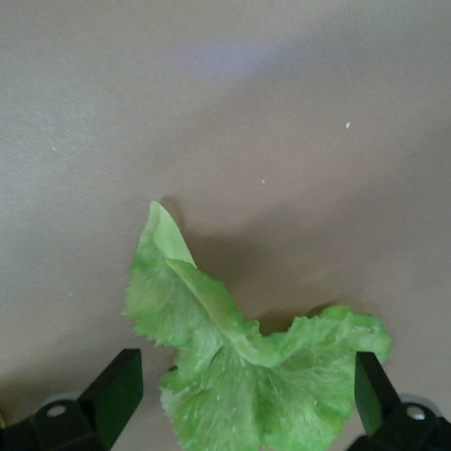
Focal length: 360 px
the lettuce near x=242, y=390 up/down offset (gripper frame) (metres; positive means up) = -0.031
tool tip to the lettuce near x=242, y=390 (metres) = 0.042
